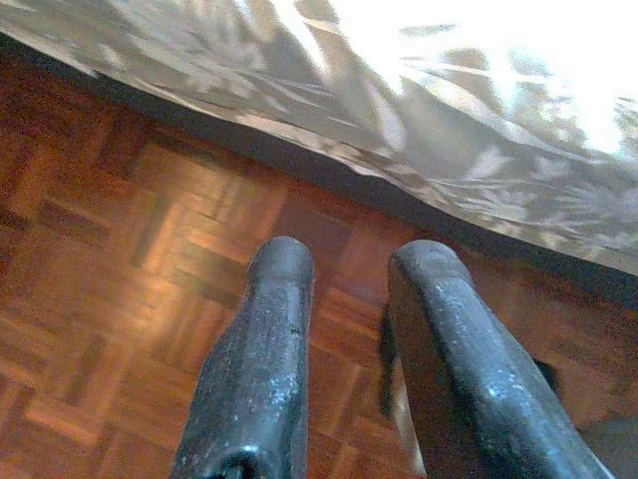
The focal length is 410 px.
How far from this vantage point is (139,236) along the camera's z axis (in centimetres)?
73.0

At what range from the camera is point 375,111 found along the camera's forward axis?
308mm

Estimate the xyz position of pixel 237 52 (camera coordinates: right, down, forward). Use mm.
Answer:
(-64, -147, 312)

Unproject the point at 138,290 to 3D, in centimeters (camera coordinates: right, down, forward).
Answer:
(-33.1, 9.1, 73.1)

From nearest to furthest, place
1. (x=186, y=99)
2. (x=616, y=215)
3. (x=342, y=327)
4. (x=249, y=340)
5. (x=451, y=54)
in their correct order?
(x=249, y=340) → (x=451, y=54) → (x=616, y=215) → (x=186, y=99) → (x=342, y=327)

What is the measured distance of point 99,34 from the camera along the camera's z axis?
0.374 m

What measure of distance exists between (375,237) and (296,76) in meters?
0.447

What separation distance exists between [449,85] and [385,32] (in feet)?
0.180

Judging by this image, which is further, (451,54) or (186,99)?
(186,99)

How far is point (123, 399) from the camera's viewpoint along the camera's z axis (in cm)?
73.5

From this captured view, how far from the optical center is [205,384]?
6.0cm

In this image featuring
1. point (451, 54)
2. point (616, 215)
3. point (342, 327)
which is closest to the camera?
point (451, 54)

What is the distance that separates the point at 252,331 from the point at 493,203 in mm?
378

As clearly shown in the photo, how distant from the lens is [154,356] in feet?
2.403

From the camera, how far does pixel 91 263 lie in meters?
0.731

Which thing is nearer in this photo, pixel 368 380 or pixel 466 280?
pixel 466 280

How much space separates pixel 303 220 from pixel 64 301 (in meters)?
0.462

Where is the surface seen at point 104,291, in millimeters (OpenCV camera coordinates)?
(-393, 93, 731)

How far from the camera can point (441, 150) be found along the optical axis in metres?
0.324

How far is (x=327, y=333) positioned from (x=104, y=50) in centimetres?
53.3

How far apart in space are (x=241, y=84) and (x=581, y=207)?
328 millimetres

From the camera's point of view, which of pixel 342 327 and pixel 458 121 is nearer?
pixel 458 121

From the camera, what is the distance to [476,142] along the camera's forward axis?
0.303m
